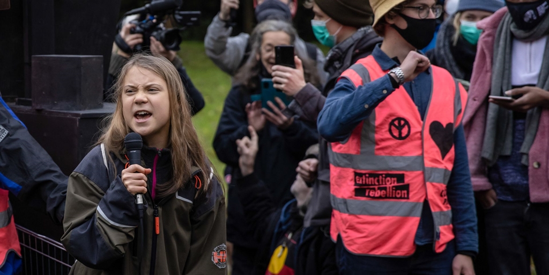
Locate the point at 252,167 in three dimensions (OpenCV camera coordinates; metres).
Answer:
(-0.15, 0.20, 8.91)

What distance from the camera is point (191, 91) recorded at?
9180mm

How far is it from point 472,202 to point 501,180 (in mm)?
1048

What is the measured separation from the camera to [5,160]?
227 inches

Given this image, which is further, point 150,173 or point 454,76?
point 454,76

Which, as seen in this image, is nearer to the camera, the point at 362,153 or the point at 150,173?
the point at 150,173

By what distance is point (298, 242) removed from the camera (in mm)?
7750

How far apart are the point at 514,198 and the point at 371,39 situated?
1195 mm

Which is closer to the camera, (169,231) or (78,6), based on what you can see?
(169,231)

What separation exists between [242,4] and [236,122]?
22286 millimetres

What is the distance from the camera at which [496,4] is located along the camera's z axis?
350 inches

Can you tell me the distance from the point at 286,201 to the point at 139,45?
1490 mm

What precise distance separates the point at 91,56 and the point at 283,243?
2.12m

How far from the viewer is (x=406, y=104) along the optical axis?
6074mm

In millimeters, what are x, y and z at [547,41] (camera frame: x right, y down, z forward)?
(1513, -530, 7238)

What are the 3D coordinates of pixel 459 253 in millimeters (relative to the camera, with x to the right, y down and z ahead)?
(896, 561, 6320)

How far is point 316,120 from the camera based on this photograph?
7285mm

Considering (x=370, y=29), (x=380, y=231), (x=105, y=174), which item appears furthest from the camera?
(x=370, y=29)

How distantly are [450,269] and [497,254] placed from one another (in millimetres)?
1147

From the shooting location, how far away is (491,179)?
756cm

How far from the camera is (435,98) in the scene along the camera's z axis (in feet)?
20.3

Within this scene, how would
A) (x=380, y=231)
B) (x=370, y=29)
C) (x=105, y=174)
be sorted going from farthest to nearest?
(x=370, y=29) > (x=380, y=231) > (x=105, y=174)

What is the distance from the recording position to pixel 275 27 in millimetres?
9617
